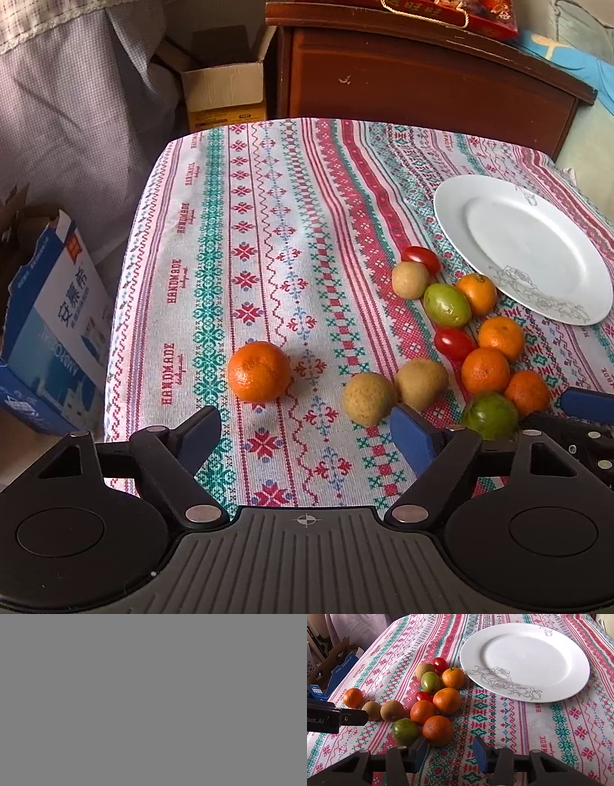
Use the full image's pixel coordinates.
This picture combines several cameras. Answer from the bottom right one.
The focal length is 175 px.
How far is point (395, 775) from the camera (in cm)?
6.7
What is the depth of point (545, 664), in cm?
22.6
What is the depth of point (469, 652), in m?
0.26
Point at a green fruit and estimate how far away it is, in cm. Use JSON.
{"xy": [405, 731], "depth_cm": 17.0}
